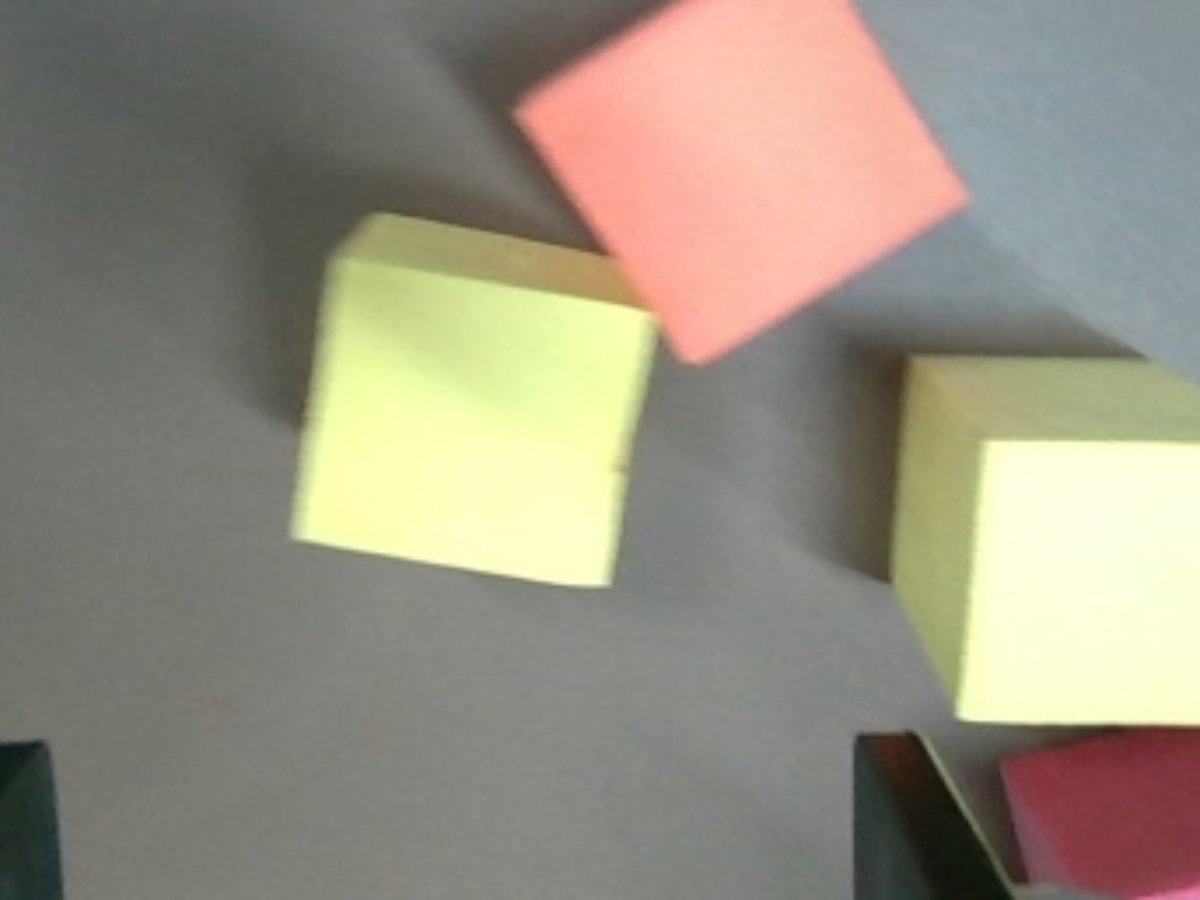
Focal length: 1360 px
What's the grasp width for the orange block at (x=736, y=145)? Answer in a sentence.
It measures about 6.1 centimeters.

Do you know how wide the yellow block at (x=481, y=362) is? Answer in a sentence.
It's about 6.3 centimeters across.

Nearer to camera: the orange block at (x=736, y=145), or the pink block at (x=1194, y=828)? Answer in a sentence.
The orange block is closest.

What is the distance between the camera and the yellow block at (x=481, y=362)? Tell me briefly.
Looks like 26.5 centimeters.

